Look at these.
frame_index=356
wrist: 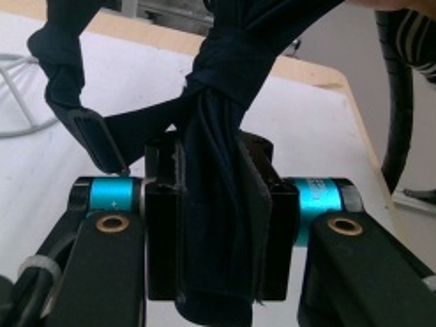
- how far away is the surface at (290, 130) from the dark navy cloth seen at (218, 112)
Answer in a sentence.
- The distance from the dark navy cloth seen at (218, 112) to the surface at (290, 130) is 13.5 in.
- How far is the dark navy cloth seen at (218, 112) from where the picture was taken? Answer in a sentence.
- From the lens, the dark navy cloth seen at (218, 112) is about 3.5 in away.
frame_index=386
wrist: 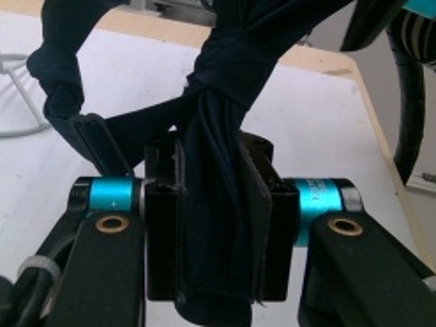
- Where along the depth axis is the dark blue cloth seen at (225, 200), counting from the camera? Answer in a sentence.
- The depth of the dark blue cloth seen at (225, 200) is 3.5 in.
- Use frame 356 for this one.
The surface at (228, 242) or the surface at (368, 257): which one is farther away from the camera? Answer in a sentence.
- Between the surface at (228, 242) and the surface at (368, 257), the more distant from the lens is the surface at (228, 242).
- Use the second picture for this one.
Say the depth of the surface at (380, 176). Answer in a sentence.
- The camera sees the surface at (380, 176) at a depth of 15.0 in.
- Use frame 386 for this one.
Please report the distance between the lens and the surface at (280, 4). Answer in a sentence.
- From the lens, the surface at (280, 4) is about 3.4 in away.
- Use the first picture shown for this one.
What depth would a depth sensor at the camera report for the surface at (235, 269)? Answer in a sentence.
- The surface at (235, 269) has a depth from the camera of 3.4 in.
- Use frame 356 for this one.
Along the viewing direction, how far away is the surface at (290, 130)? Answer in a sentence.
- The surface at (290, 130) has a depth from the camera of 16.6 in.
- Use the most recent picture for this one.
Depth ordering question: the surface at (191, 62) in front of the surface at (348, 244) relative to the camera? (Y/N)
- N
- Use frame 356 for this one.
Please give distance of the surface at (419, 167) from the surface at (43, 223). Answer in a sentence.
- In the real scene, the surface at (419, 167) and the surface at (43, 223) are separated by 63.1 in, point to point.
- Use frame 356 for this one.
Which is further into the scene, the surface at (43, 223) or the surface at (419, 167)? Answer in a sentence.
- Between the surface at (419, 167) and the surface at (43, 223), the one that lies farther from the camera is the surface at (419, 167).
